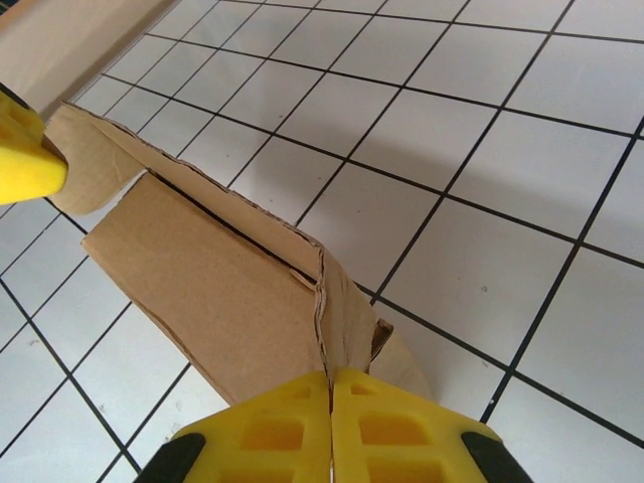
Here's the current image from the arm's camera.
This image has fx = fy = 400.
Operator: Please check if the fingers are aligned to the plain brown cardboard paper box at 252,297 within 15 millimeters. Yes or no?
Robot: No.
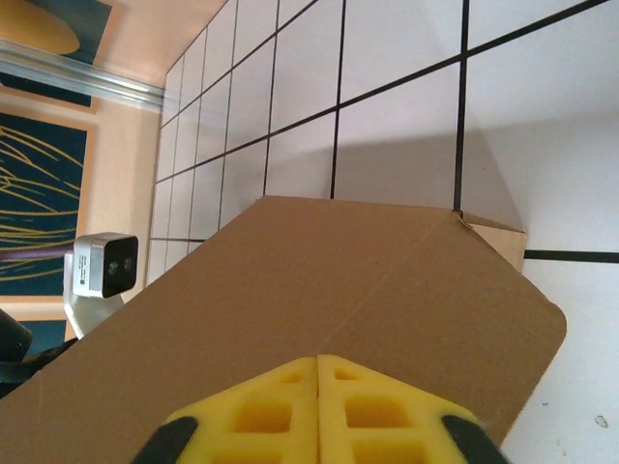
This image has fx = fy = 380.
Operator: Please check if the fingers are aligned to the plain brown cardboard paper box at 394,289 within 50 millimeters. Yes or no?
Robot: Yes.
